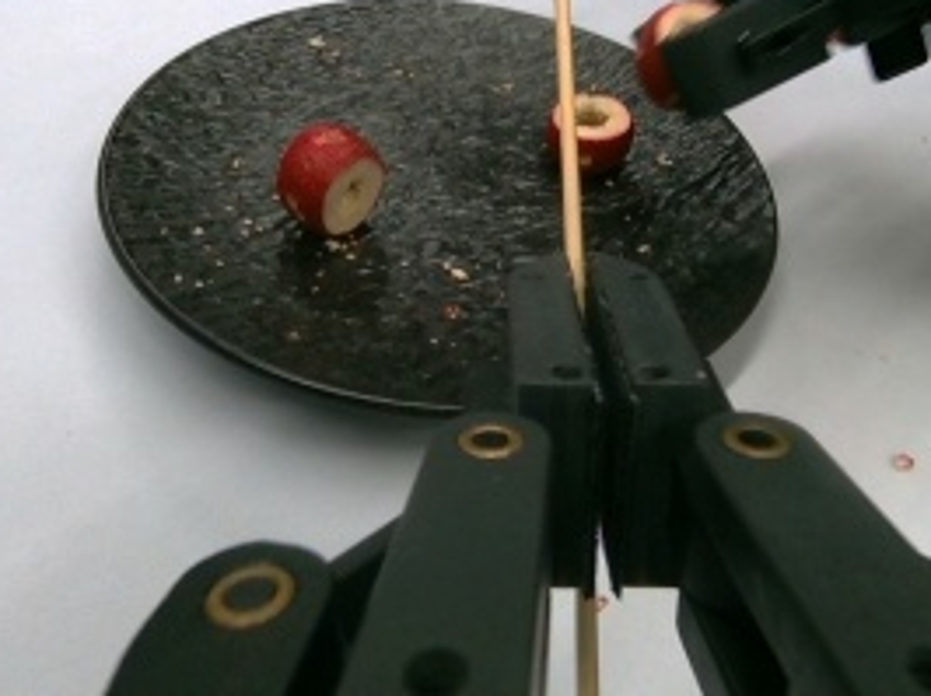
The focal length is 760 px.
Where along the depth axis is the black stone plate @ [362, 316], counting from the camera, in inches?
I'd estimate 7.9 in.

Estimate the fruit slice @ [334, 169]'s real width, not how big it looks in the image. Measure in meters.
About 0.029 m across.

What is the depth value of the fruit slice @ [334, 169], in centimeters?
I'd say 20.7 cm.

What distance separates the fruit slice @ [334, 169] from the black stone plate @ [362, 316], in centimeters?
My estimate is 4.1 cm.

